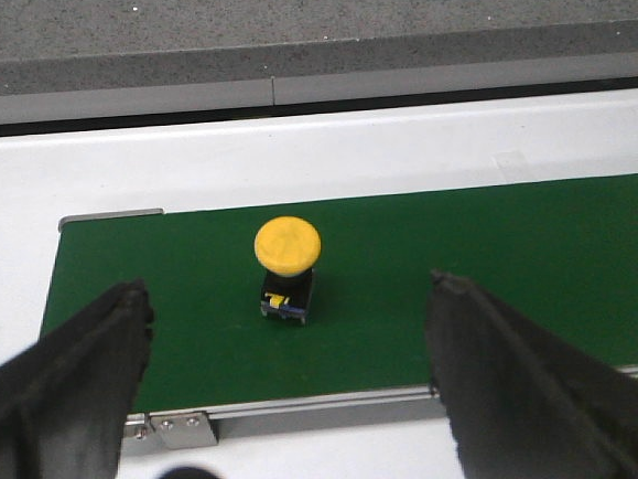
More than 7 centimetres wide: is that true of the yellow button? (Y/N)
N
